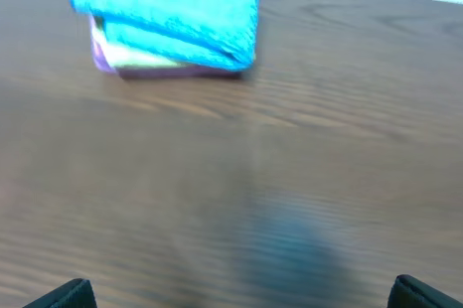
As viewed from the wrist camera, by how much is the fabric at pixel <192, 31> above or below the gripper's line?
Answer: 2.6 in up
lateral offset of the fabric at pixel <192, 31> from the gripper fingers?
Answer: 1.5 in to the left
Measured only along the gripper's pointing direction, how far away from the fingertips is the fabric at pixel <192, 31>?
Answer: Around 9.3 in
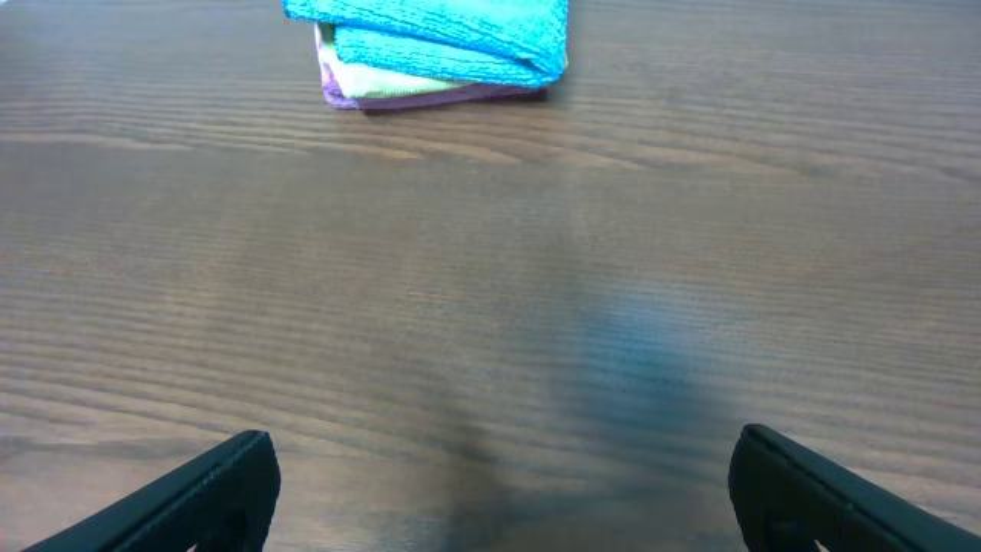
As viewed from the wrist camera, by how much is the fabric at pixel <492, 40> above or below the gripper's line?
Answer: 2.7 in up
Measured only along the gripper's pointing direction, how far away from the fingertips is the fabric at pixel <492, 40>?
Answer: Around 9.3 in
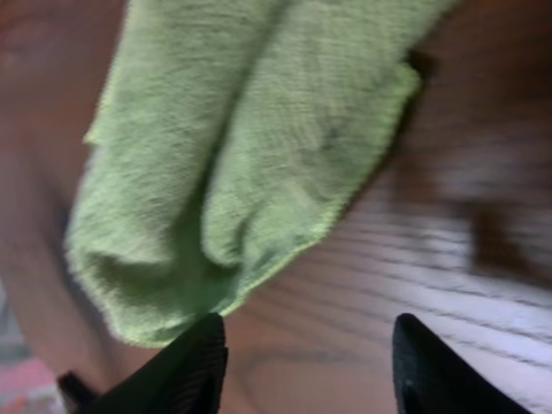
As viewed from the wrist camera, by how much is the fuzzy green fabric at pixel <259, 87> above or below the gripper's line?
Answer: 2.3 in up
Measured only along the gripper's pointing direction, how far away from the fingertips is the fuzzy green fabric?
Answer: Around 1.5 in
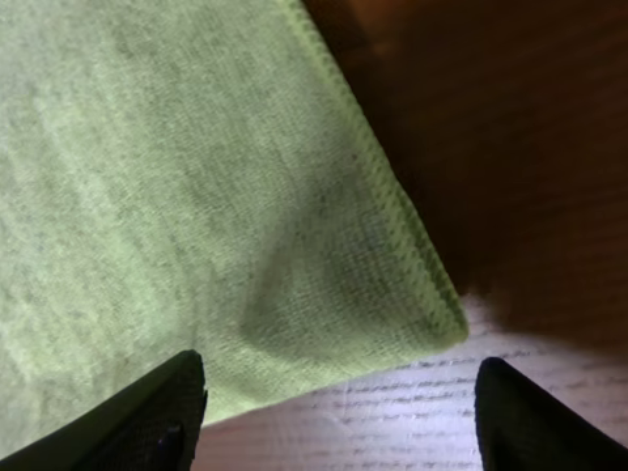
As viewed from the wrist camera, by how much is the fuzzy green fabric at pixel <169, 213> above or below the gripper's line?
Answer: 0.9 in up
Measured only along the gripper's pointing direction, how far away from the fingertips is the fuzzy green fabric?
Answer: Around 1.8 in
